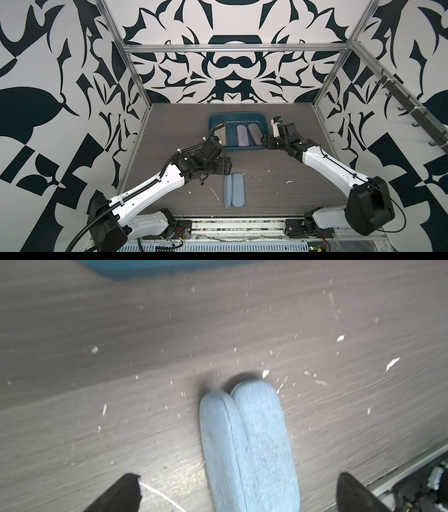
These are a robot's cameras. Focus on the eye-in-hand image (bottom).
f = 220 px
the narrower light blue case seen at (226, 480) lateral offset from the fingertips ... Left: 0.3 cm.
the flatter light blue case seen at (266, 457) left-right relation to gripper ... Right.
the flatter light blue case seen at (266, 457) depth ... 24.0 cm.
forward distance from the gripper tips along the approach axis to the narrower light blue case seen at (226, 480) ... 7.7 cm.
